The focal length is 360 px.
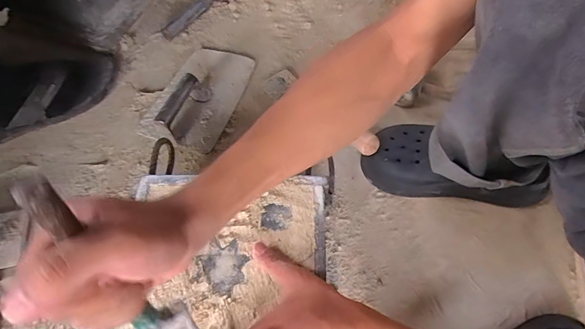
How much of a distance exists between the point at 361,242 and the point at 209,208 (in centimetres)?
34.2

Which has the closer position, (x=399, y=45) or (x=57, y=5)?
(x=399, y=45)

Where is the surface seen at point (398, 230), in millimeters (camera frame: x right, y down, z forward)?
(162, 99, 545)

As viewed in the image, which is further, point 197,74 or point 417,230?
point 197,74

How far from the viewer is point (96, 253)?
18.8cm

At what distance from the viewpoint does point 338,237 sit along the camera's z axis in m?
0.543

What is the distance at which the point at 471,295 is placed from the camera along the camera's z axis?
0.493 m

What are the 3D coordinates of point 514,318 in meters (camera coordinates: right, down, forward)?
(0.290, 0.200, 0.473)

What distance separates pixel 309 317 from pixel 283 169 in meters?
0.144

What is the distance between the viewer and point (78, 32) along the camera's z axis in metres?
0.705

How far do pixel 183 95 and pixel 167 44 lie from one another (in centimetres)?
21.9

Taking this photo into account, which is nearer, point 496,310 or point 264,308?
point 264,308

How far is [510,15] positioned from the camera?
0.172 metres

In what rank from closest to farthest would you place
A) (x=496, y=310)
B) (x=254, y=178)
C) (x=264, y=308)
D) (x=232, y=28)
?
(x=254, y=178)
(x=264, y=308)
(x=496, y=310)
(x=232, y=28)

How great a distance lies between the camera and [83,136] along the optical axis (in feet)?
2.067

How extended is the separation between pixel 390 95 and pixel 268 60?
1.451 ft

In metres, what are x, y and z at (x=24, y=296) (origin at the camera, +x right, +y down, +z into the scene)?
(-0.129, 0.063, 0.182)

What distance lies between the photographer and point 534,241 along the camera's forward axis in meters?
0.516

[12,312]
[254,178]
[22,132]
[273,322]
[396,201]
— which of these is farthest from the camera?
[22,132]

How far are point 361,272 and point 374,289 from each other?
0.028 meters

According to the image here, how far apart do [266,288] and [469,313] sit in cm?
28.5

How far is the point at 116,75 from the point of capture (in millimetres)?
666

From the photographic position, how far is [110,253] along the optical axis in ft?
0.627
